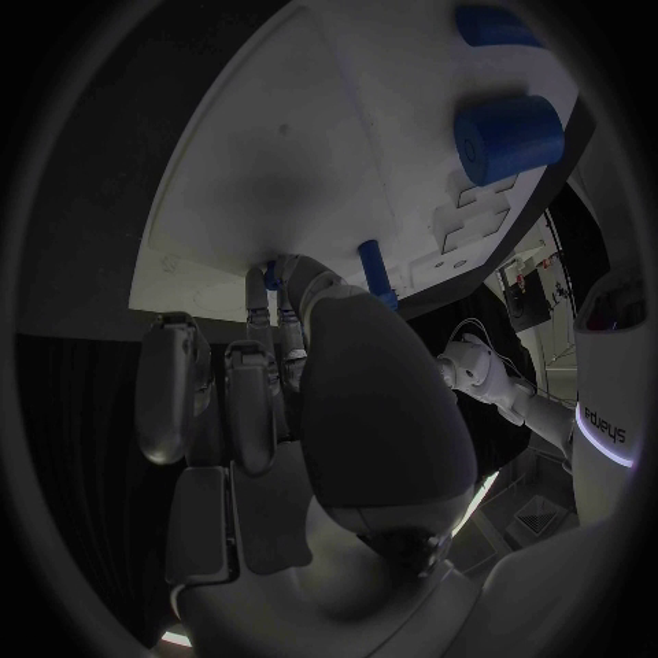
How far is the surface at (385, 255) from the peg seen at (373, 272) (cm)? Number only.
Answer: 4.0
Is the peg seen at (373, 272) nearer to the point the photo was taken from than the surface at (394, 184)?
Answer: No
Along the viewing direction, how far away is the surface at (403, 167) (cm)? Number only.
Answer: 8.5
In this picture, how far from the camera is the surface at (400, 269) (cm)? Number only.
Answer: 21.5
